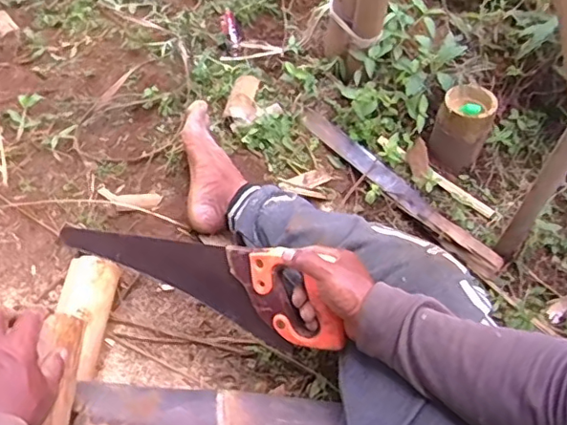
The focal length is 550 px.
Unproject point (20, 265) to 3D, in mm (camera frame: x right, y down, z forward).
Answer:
(-424, 85, 894)

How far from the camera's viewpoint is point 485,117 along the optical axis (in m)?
0.883

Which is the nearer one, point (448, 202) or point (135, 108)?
point (448, 202)

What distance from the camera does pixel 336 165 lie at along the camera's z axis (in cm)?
99.7

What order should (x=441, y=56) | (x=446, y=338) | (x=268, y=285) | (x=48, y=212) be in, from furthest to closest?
(x=441, y=56), (x=48, y=212), (x=268, y=285), (x=446, y=338)

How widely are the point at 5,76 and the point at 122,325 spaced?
0.606 meters

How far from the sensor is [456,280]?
2.045 ft

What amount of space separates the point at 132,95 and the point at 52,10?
1.125ft

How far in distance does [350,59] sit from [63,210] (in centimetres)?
57.8

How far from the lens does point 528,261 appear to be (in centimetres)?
89.0

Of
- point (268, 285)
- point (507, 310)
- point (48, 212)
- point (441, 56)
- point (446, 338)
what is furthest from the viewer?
point (441, 56)

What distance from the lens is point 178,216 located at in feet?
3.073

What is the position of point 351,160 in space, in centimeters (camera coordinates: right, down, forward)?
(12.1, -9.2, 98.5)

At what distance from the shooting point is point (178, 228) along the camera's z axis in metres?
0.933

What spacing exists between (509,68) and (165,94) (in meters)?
0.645

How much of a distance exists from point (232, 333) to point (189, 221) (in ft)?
0.665

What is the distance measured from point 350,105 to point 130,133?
1.353 ft

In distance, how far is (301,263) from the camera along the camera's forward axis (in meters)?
0.606

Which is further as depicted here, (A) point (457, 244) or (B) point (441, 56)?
(B) point (441, 56)

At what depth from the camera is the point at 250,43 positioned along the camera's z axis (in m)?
1.127

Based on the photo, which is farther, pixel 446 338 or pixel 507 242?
pixel 507 242

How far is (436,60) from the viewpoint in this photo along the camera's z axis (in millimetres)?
1044

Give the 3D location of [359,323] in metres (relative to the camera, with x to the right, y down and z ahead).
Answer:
(0.080, 0.116, 0.583)
